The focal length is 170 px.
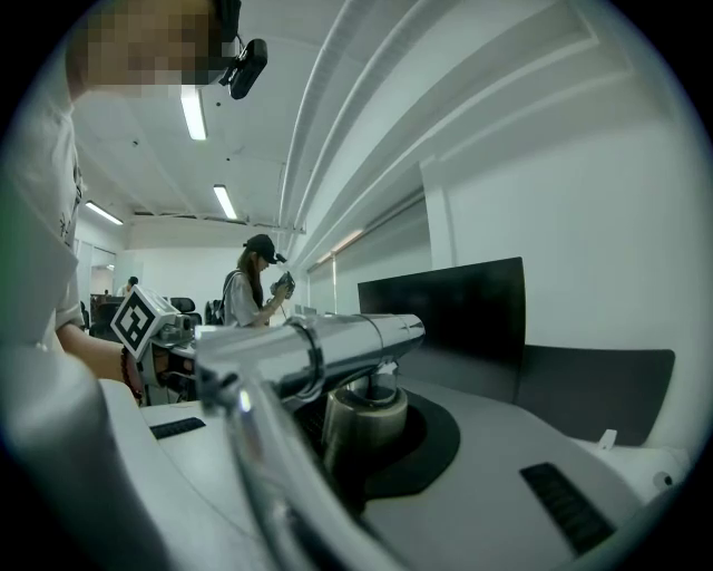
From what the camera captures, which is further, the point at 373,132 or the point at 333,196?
the point at 333,196

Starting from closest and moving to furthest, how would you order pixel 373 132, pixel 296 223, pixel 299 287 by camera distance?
pixel 373 132, pixel 296 223, pixel 299 287

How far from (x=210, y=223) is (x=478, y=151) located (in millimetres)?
5146

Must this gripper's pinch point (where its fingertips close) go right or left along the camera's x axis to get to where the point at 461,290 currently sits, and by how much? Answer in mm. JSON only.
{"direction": "right", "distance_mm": 245}

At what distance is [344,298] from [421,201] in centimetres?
138.5

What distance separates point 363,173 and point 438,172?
0.596 meters

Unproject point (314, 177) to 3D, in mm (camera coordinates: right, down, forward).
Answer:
(-305, -749, 1059)

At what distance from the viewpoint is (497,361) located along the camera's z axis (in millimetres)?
272

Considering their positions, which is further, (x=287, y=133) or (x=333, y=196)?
(x=287, y=133)

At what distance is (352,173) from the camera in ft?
3.489

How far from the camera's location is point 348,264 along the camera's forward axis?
190.7 cm

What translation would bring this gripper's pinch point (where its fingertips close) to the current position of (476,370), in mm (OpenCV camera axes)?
(276, 145, 204)

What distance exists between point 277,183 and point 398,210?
2.481m

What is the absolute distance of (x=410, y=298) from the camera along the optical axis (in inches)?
19.22

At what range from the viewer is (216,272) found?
3281 mm

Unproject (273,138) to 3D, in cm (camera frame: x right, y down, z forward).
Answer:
(-106.7, -183.4, 160.7)

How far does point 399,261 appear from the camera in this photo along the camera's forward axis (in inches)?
45.60

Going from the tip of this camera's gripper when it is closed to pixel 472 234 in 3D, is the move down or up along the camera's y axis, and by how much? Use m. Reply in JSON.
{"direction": "up", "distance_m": 0.228}

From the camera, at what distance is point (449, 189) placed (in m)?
0.585

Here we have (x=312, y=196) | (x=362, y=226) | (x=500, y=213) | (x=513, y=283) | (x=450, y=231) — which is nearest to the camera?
(x=513, y=283)

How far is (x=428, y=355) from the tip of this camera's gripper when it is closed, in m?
0.414

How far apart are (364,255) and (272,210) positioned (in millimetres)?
2943

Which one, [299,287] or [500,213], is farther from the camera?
[299,287]

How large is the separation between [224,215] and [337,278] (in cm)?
355.9

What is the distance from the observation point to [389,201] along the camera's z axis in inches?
41.98

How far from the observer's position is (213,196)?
8.437 ft

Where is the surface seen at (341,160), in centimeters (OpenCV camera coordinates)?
(-13.6, -102.9, 121.5)
